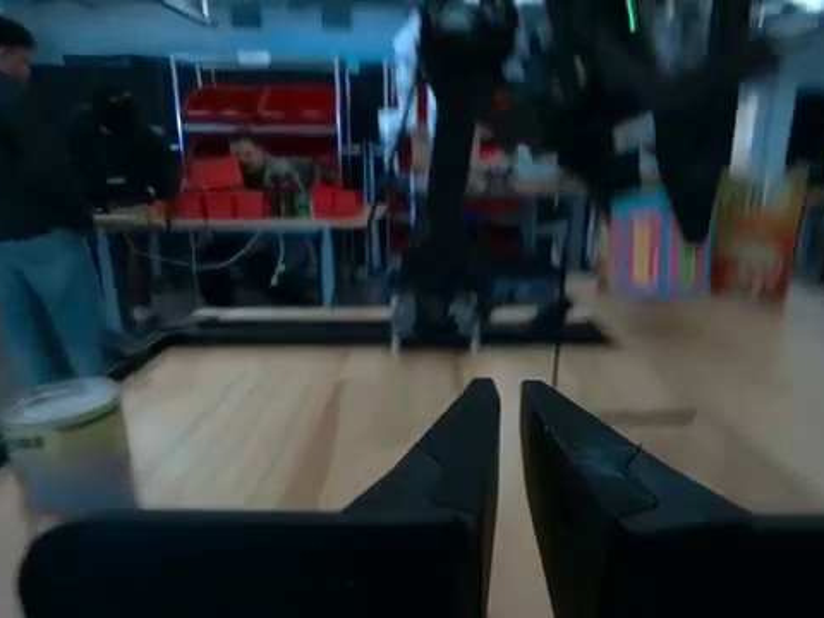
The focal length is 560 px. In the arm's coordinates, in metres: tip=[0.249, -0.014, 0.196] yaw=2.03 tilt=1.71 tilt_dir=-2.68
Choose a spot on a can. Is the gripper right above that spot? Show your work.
Can: pixel (64, 430)
Where the gripper would land: below the image
Offset right in the image: about -0.263 m
Offset up in the image: about 0.220 m
Image right, in the arm's axes = (cos(yaw), sin(yaw)) = (cos(2.03), sin(2.03)) = (-0.443, 0.896)
Image up, in the arm's axes = (-sin(yaw), cos(yaw)) = (-0.896, -0.443)
Move = offset right * image right + offset up * image up = -0.263 * (-0.443, 0.896) + 0.220 * (-0.896, -0.443) = (-0.081, -0.333) m
Goal = tip + move = (0.249, -0.014) + (-0.081, -0.333) = (0.168, -0.347) m
Length of the move = sqrt((-0.081)^2 + (-0.333)^2) = 0.343 m
Lined up (within 0.02 m)? 0.343 >= 0.02, so no
